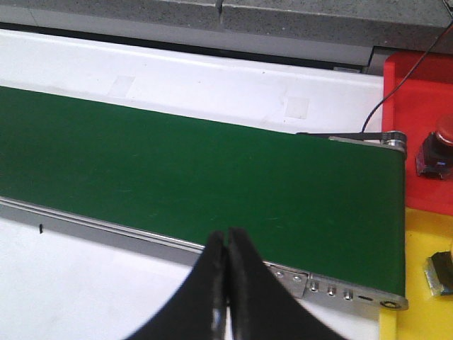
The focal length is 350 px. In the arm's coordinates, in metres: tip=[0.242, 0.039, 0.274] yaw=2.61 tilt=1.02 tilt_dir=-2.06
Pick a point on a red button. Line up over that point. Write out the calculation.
Red button: at (444, 131)
Where the gripper would land: below the picture
Error right in the picture ≈ 0.211 m
Error up in the picture ≈ 0.201 m
Picture right, in the arm's axes = (cos(yaw), sin(yaw)) = (cos(2.61), sin(2.61)) = (-0.862, 0.507)
Picture up, in the arm's axes = (-sin(yaw), cos(yaw)) = (-0.507, -0.862)
Move = error right · picture right + error up · picture up = 0.211 · (-0.862, 0.507) + 0.201 · (-0.507, -0.862) = (-0.284, -0.066) m
Goal = tip + move = (0.242, 0.039) + (-0.284, -0.066) = (-0.042, -0.027) m
Distance to move = √((-0.284)² + (-0.066)²) = 0.292 m
Lined up before the move (within 0.02 m)? 0.292 ≥ 0.02, so no
